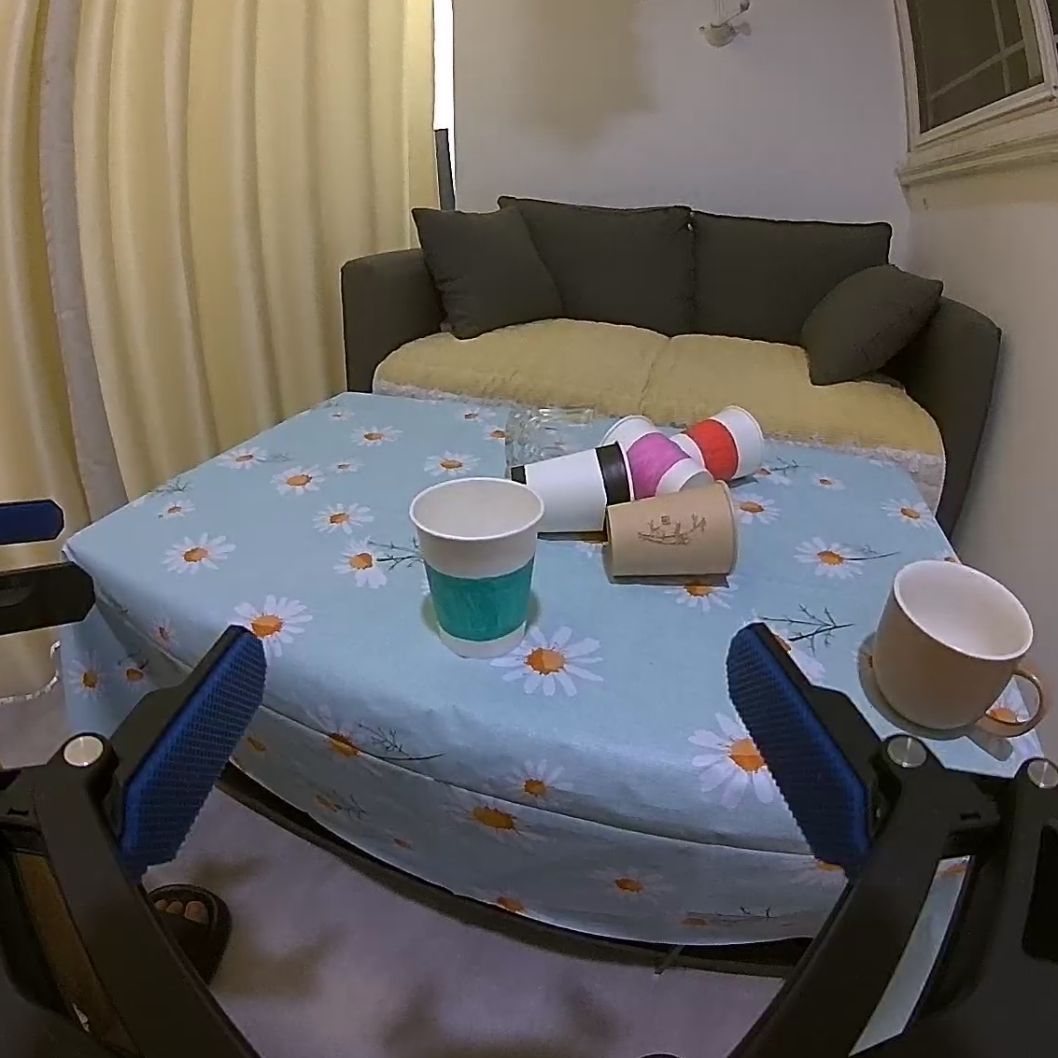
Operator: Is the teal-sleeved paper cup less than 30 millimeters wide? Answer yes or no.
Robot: No
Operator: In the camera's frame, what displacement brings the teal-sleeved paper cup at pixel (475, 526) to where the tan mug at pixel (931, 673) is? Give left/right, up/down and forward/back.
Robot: Right by 240 millimeters; down by 76 millimeters; back by 95 millimeters
